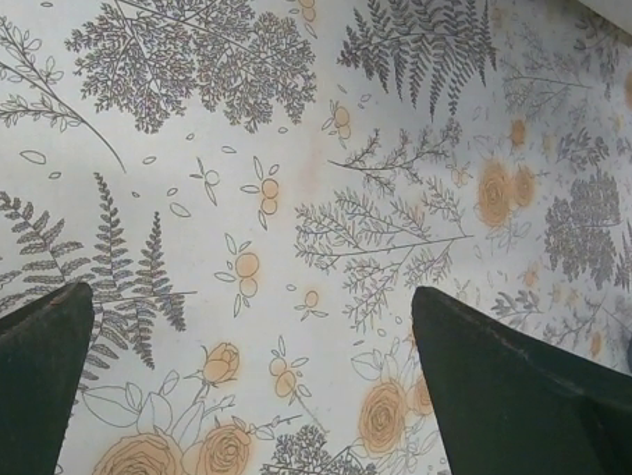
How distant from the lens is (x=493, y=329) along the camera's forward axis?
0.113 metres

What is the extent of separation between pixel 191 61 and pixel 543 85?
0.313 meters

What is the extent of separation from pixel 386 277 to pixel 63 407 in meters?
0.208

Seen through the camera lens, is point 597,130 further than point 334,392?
Yes

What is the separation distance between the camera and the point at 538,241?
0.429m

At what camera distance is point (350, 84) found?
0.285 m

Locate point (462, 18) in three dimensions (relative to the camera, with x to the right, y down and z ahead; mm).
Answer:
(93, -139, 357)

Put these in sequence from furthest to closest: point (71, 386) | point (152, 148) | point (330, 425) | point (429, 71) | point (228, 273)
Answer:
1. point (429, 71)
2. point (330, 425)
3. point (228, 273)
4. point (152, 148)
5. point (71, 386)

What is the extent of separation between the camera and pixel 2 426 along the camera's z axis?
3.66 inches

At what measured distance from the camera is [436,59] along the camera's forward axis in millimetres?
337

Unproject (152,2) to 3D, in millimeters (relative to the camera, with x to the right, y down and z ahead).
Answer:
(-64, -92, 207)

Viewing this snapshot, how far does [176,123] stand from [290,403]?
0.139 m

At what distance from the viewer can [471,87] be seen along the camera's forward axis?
363 mm

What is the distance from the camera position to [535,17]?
423 mm

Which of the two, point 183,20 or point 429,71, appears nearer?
point 183,20

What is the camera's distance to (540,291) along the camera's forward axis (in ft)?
1.422

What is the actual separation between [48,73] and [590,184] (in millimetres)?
456

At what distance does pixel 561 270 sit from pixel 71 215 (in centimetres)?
39.3

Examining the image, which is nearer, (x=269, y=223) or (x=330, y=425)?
(x=269, y=223)

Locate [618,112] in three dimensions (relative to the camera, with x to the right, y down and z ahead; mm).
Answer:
(282, -117, 539)

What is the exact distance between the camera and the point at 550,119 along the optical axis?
0.442 meters

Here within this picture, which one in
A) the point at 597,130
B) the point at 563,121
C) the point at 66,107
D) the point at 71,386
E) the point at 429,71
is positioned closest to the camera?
the point at 71,386

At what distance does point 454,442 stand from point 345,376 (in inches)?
6.45
